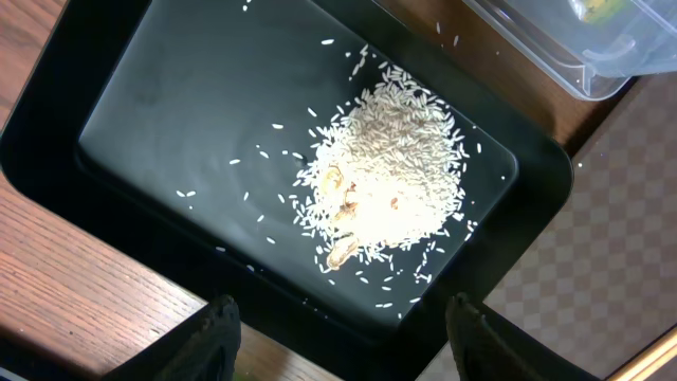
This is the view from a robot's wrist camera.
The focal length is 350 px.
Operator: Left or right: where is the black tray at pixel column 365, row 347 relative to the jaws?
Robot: Aligning the TCP with the black tray at pixel column 365, row 347 requires a shift to the right.
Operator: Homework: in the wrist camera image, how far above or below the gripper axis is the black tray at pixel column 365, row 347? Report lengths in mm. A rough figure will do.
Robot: For the arm to point straight at the black tray at pixel column 365, row 347, its up/down shift in the gripper's own frame is 138 millimeters down.
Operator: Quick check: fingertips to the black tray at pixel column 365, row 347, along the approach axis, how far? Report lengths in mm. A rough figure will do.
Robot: Only counting the approach direction, the black tray at pixel column 365, row 347 is forward of the fingertip plane by 101 millimeters.
